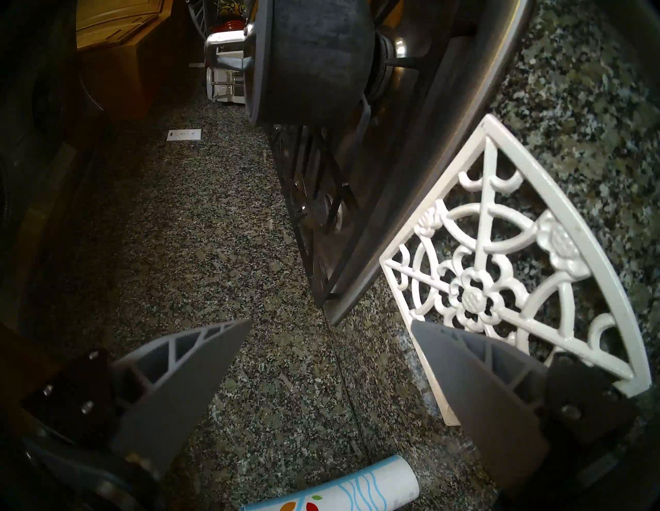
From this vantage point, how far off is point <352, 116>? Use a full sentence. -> The z-distance from the camera to point <352, 116> is 280 millimetres.
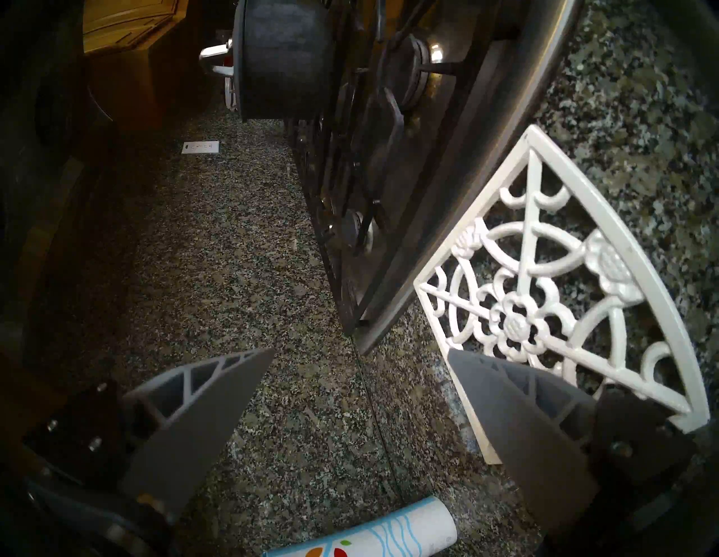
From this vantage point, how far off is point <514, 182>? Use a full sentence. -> The z-distance from the camera to point <514, 182> is 161 millimetres.
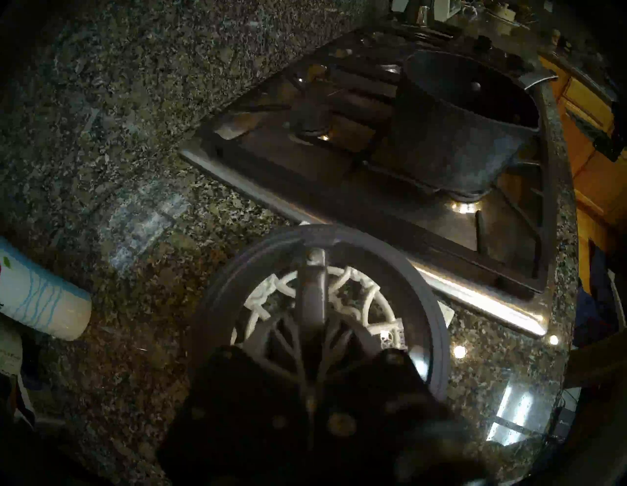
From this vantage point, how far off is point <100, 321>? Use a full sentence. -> The z-distance from the camera to point <100, 321> is 225 millimetres.
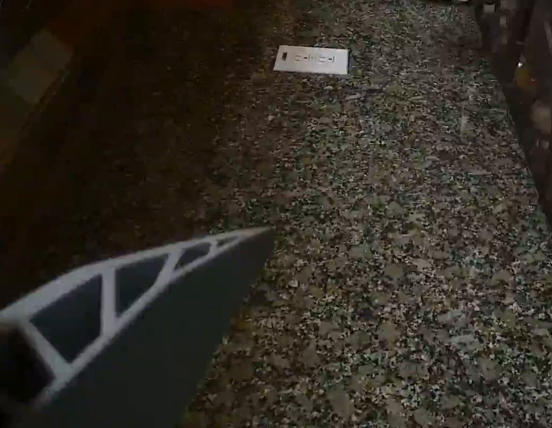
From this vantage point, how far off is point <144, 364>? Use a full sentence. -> The z-distance from the camera to point <144, 364> is 86 millimetres.
